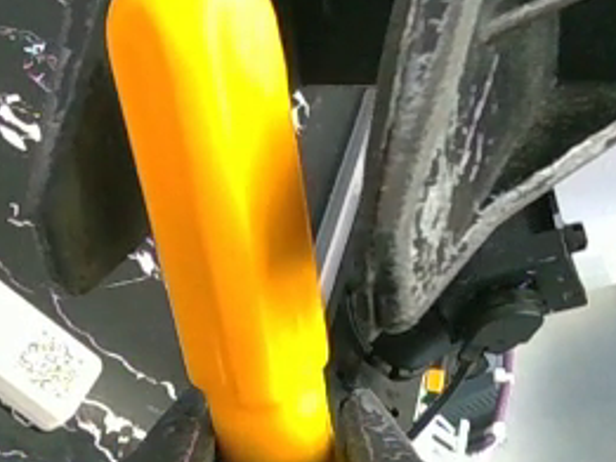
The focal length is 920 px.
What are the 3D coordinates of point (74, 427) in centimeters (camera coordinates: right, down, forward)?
(-10.4, 8.8, 40.1)

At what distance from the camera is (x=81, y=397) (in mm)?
388

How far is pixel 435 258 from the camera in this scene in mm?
106

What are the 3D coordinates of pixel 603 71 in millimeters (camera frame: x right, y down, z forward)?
(48, -26, 151)

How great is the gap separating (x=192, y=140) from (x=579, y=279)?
0.37 metres

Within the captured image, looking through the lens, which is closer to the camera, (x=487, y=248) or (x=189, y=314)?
(x=189, y=314)

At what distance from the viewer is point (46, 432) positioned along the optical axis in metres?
0.39

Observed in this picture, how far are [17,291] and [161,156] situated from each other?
0.34m

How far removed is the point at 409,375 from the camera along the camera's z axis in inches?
20.52

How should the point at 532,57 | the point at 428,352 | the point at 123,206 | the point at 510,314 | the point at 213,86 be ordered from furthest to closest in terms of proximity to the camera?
the point at 428,352
the point at 510,314
the point at 532,57
the point at 123,206
the point at 213,86

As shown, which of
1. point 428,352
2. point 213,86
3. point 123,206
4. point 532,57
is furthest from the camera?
point 428,352

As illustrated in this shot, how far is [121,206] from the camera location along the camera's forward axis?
12.0cm

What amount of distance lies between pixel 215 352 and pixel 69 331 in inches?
13.06

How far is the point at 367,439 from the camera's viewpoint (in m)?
0.12

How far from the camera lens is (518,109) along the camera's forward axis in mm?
136

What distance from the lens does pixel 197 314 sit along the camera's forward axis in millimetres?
106

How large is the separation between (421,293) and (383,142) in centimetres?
1.7

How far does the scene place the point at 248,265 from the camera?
0.332 ft

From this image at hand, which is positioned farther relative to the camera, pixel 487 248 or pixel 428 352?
pixel 428 352

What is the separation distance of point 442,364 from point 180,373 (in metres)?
0.18

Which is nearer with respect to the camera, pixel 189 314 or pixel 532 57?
pixel 189 314

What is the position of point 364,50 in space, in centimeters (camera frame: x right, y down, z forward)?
(1.0, -3.2, 16.8)
